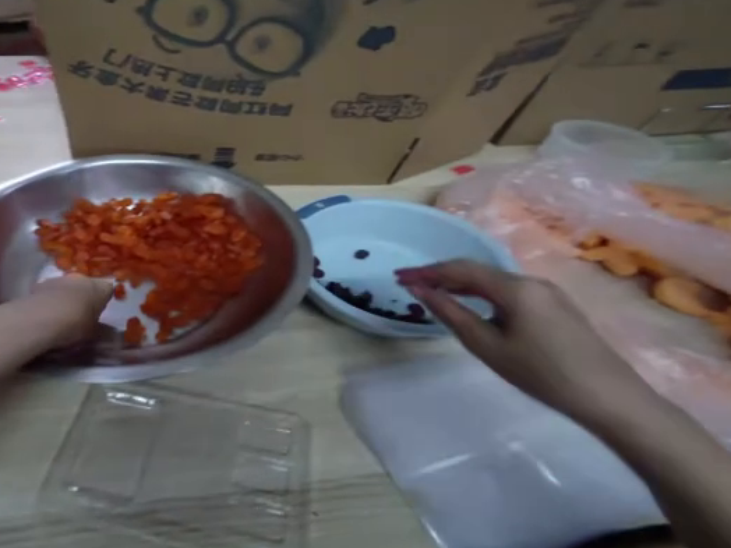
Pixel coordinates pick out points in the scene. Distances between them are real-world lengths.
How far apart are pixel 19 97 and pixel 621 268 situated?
41.13 inches

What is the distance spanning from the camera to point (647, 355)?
1.703 feet

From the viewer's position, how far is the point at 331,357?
47.7 cm

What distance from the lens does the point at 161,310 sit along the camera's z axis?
17.71 inches

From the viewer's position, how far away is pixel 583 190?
582 mm

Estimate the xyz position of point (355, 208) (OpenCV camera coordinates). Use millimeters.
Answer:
(-11, -110, 599)

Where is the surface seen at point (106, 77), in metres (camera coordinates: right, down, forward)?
(-0.267, -0.288, 0.395)

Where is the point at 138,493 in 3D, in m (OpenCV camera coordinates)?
(-0.168, 0.224, 0.336)

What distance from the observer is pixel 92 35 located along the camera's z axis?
343mm

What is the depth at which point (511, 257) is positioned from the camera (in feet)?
1.900

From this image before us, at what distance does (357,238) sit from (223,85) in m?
0.301

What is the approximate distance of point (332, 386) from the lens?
460 millimetres

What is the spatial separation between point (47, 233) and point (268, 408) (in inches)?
13.71

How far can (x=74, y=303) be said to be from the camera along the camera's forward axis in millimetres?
280

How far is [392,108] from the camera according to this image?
1.884 feet
